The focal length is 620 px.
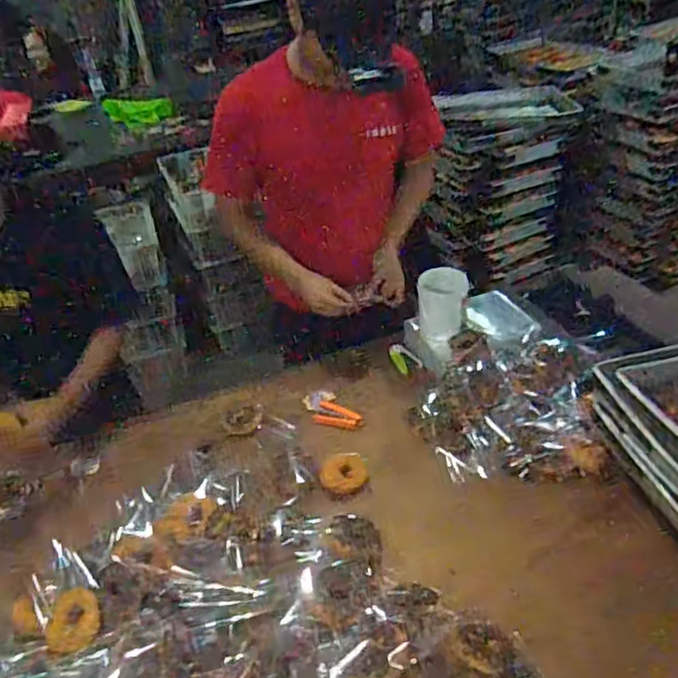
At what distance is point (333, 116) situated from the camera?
4.167ft

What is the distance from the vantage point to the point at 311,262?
1359 millimetres

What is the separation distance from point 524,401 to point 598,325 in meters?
0.348

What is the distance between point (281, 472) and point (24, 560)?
1.572ft

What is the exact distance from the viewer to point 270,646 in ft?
2.735

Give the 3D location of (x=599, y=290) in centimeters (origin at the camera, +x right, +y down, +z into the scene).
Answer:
(57.3, -10.7, 136.4)

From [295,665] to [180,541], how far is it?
27.9cm

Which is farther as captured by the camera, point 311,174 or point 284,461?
point 311,174

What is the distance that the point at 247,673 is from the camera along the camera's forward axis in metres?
0.818

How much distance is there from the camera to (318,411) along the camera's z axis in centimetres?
126.2

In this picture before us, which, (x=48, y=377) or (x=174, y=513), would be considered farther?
(x=48, y=377)

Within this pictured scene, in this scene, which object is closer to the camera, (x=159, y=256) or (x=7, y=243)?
(x=7, y=243)

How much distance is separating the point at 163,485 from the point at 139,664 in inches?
11.64

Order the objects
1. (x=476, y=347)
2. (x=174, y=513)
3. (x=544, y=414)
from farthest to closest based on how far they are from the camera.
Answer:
(x=476, y=347), (x=544, y=414), (x=174, y=513)

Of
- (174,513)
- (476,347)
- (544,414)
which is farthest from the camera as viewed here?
(476,347)

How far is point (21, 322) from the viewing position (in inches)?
45.82

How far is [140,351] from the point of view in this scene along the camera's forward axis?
4.171ft

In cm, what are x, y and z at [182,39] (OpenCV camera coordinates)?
(-30.8, -58.8, 121.8)

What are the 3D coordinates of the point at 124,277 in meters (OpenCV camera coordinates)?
(-0.437, -0.125, 1.267)

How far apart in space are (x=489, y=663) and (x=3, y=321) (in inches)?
39.03

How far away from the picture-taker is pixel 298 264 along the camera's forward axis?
4.470 ft

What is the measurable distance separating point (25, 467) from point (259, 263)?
60.7 cm

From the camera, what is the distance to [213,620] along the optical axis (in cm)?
87.7
